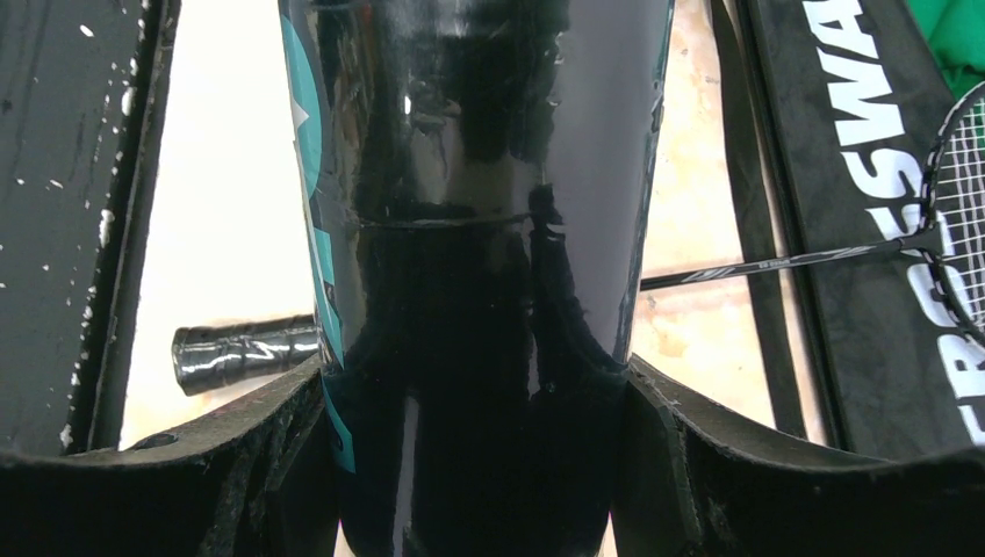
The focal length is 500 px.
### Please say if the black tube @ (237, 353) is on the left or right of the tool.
In this image, the black tube @ (237, 353) sits on the gripper's left.

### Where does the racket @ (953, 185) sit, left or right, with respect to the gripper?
Relative to the gripper, the racket @ (953, 185) is on the right.

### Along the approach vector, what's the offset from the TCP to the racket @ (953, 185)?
Along where the gripper points, the separation between its tips and the racket @ (953, 185) is 18.0 centimetres.

